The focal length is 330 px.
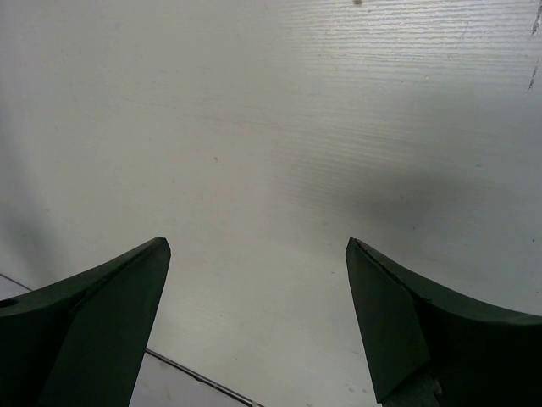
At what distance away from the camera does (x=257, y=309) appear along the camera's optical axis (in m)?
0.39

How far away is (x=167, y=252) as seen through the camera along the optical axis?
0.15 metres

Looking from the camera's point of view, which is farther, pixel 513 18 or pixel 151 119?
pixel 151 119

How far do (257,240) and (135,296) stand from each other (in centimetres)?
24.5

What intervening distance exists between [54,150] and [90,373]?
0.47m

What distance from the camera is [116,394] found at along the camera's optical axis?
100 mm

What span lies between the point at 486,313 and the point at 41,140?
21.81 inches

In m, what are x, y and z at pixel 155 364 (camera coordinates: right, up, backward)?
(-0.189, -0.253, -0.536)

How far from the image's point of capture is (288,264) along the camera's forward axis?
0.35m

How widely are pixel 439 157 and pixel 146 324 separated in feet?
0.75

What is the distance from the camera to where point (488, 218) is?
9.80 inches

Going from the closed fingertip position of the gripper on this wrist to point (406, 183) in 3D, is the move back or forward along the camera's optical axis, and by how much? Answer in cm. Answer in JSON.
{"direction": "forward", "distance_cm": 11.7}

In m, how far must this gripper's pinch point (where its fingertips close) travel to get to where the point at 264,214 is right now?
0.19

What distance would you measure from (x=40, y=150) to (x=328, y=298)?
449mm

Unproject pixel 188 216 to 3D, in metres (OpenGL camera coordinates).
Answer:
(-0.097, -0.009, -0.389)

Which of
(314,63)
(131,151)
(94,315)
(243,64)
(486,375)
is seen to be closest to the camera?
(486,375)

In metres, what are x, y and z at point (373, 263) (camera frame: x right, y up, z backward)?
(0.035, -0.019, -0.113)

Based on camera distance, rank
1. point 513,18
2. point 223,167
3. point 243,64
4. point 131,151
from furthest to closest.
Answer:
point 131,151
point 223,167
point 243,64
point 513,18

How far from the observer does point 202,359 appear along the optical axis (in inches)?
19.00

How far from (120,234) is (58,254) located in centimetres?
18.6

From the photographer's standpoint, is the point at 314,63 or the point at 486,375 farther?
the point at 314,63

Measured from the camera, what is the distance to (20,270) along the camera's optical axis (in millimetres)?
647

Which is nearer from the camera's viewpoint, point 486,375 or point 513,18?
point 486,375

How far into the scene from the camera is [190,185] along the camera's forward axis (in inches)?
14.55

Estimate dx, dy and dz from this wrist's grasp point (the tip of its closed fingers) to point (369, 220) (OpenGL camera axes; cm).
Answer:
(9.3, 0.6, -14.2)

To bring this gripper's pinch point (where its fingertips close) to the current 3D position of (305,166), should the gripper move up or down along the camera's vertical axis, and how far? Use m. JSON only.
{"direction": "up", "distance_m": 0.055}

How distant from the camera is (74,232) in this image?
0.51 meters
